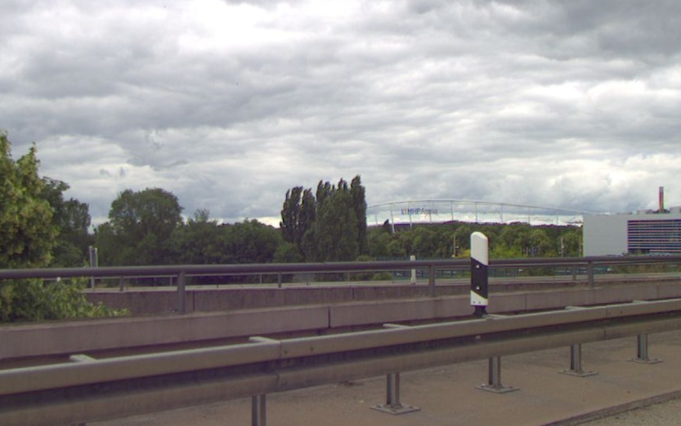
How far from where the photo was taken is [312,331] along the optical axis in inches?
276

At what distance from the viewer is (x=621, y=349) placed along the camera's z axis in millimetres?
9513

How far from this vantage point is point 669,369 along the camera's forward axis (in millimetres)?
8383

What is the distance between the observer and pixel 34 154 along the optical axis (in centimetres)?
839

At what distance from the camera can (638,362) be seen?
8.69m

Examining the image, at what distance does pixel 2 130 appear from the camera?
850cm

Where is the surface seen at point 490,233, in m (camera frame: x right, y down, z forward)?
(1.13, 0.16, 6.49)

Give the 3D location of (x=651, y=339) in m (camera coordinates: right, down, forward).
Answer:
(3.22, 1.28, 9.10)

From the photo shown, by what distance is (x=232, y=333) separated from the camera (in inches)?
244

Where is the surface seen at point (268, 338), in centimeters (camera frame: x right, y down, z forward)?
(-61, 99, 664)

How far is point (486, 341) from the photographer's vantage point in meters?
6.42

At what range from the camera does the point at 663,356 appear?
29.7 ft
